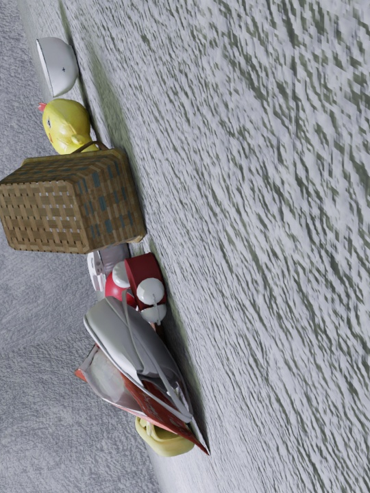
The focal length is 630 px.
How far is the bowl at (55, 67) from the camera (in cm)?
121.0
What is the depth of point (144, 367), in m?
0.953
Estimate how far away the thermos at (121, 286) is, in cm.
119.5
